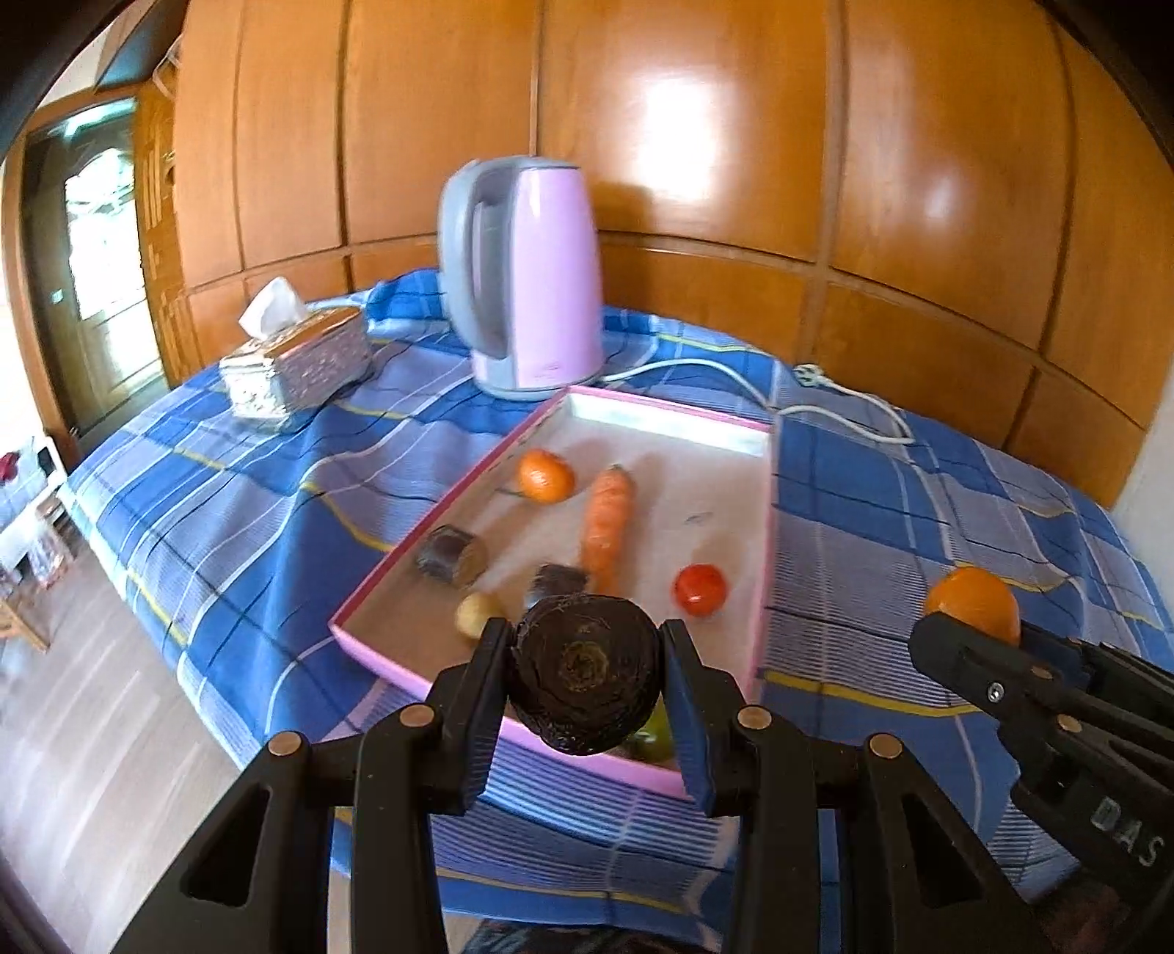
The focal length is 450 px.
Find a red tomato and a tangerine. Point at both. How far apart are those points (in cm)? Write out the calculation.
Red tomato: pixel (699, 588), depth ~ 22.2 cm
Tangerine: pixel (545, 475), depth ~ 28.7 cm
Offset across the image ~ 10.4 cm
Depth offset = 28.7 - 22.2 = 6.5 cm
Distance = sqrt(offset across the image**2 + depth offset**2) = sqrt(10.4**2 + 6.5**2) = 12.3 cm
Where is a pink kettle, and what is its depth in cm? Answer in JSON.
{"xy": [525, 279], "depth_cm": 36.3}
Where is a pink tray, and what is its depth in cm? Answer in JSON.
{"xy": [767, 514], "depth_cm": 26.1}
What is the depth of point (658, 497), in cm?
31.6
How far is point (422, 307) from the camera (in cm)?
64.4
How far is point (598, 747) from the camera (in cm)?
9.9
